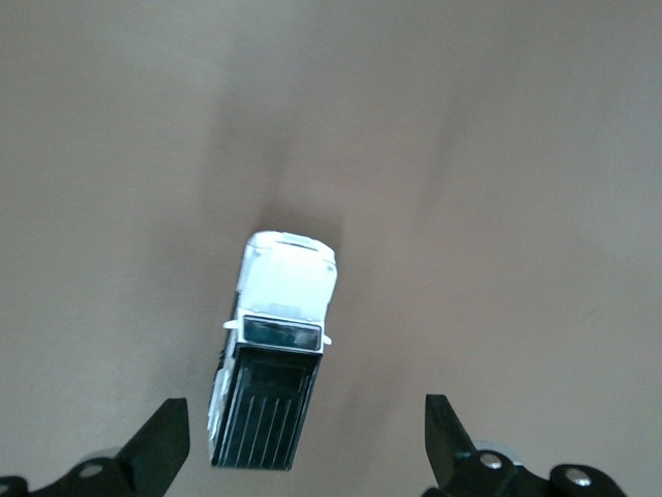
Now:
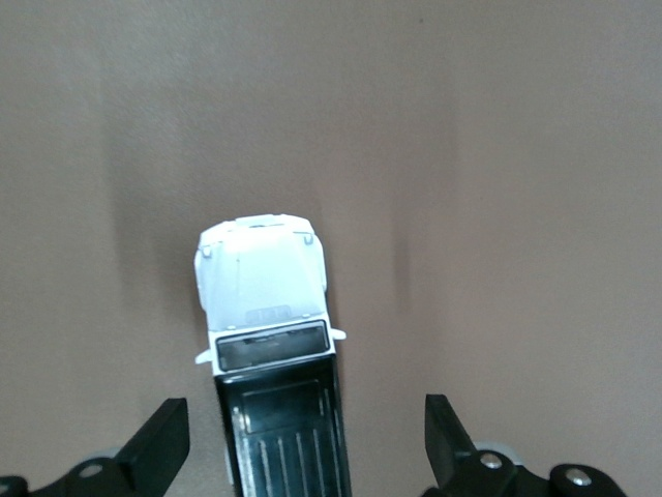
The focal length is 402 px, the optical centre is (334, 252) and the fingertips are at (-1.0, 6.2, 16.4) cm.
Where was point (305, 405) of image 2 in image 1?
[291, 381]
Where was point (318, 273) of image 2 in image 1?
[327, 293]
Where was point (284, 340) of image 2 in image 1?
[290, 331]
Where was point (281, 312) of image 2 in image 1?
[294, 311]
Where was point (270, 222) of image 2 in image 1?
[307, 244]
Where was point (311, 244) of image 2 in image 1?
[331, 271]
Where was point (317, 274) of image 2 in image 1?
[326, 293]
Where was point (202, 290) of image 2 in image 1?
[244, 275]
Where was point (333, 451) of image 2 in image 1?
[296, 417]
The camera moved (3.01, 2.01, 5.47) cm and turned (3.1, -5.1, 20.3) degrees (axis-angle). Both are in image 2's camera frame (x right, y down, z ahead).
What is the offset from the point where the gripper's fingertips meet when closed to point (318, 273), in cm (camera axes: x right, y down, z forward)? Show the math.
In image 1: (327, 293)
Lens distortion: small
Corrected for the turn = (327, 293) rotated by (-3.1, 5.1, -20.3) degrees = (381, 308)
Shift in x = 381 - 318 = 63 px
Pixels from centre = 381 - 334 = 47 px
Depth = (focal length * move right - pixels from centre * move ahead) / shift = (402 * 3.01 - 47 * 5.47) / 63 = (1210.02 - 257.09) / 63 = 952.93 / 63 = 15.1 cm
Right of the camera = (x - centre x) * depth / focal length = (318 - 334) * 15.1 / 402 = -0.6 cm
Down from the camera = (y - centre y) * depth / focal length = (273 - 252) * 15.1 / 402 = 0.8 cm
From the fingertips = (right, down, depth) - fingertips = (-0.6, 0.8, 15.1) - (-1.0, 6.2, 16.4) = (0.4, -5.4, -1.3) cm
Is that point where the fingertips would close? no
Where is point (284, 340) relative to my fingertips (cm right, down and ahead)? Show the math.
In image 1: (290, 331)
Lens distortion: small
Corrected for the turn = (290, 331) rotated by (-3.1, 5.1, -20.3) degrees = (359, 357)
Shift in x = 359 - 284 = 75 px
Pixels from centre = 359 - 334 = 25 px
Depth = (focal length * move right - pixels from centre * move ahead) / shift = (402 * 3.01 - 25 * 5.47) / 75 = (1210.02 - 136.75) / 75 = 1073.27 / 75 = 14.3 cm
Right of the camera = (x - centre x) * depth / focal length = (284 - 334) * 14.3 / 402 = -1.8 cm
Down from the camera = (y - centre y) * depth / focal length = (340 - 252) * 14.3 / 402 = 3.1 cm
From the fingertips = (right, down, depth) - fingertips = (-1.8, 3.1, 14.3) - (-1.0, 6.2, 16.4) = (-0.8, -3.1, -2.1) cm
Is that point where the fingertips would close? no
